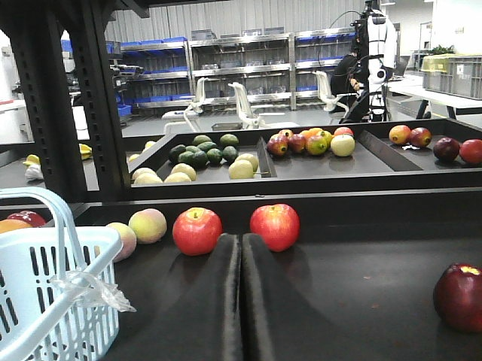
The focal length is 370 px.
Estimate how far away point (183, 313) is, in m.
0.073
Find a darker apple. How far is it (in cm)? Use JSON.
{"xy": [459, 297], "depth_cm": 47.1}
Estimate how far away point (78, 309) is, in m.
0.420
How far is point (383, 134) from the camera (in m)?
1.553
